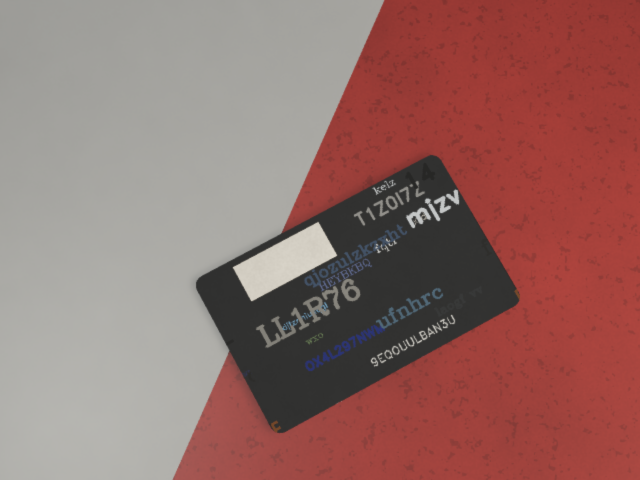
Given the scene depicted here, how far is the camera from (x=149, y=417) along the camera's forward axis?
1.380 feet

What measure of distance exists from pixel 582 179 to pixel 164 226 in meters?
0.131

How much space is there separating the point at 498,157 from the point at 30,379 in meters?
0.159

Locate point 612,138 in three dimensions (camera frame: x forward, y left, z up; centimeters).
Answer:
(44.2, -9.2, 3.2)

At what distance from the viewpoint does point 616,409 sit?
423 mm

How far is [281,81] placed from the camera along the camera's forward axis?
445 mm

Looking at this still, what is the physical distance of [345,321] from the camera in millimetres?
427

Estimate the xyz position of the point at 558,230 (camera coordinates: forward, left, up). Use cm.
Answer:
(43.5, -7.4, 0.3)

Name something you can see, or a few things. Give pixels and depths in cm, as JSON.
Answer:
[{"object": "card", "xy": [356, 293], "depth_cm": 42.9}]

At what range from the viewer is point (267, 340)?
42.5 centimetres

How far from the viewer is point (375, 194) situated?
1.430ft

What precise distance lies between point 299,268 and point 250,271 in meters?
0.015

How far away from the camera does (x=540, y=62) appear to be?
1.469 feet

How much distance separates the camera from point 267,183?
43.7cm

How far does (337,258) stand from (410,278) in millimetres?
23
